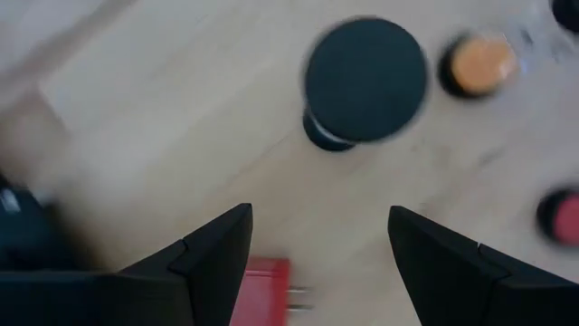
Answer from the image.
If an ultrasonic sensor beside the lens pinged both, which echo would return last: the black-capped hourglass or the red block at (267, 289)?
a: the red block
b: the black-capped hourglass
a
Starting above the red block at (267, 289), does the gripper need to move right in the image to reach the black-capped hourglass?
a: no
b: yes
b
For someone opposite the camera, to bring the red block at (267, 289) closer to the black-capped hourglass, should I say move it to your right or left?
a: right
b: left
b
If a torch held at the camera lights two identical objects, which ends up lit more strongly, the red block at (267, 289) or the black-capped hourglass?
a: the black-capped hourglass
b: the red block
a
